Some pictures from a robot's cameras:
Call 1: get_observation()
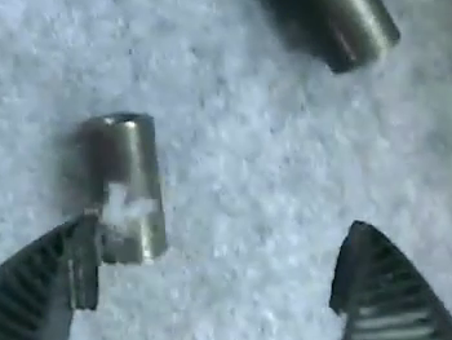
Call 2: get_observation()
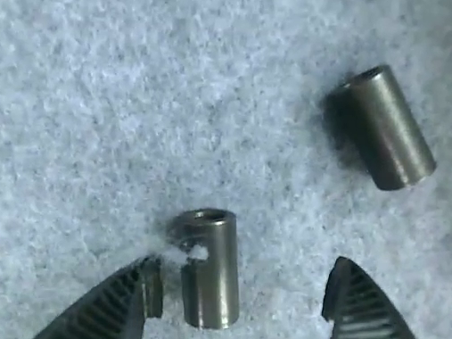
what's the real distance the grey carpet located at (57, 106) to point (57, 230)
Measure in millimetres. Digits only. 40
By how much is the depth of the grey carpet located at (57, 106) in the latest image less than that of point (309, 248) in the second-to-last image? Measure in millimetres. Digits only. 35
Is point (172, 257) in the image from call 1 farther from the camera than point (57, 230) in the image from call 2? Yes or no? Yes.
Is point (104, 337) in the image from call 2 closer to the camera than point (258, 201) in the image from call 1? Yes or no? Yes.
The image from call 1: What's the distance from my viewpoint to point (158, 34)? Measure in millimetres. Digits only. 138
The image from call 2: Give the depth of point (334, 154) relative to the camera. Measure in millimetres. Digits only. 133
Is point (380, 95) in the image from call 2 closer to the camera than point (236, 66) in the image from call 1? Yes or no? Yes.
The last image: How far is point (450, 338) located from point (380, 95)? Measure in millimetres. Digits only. 95
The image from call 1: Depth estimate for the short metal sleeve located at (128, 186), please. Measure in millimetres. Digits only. 136
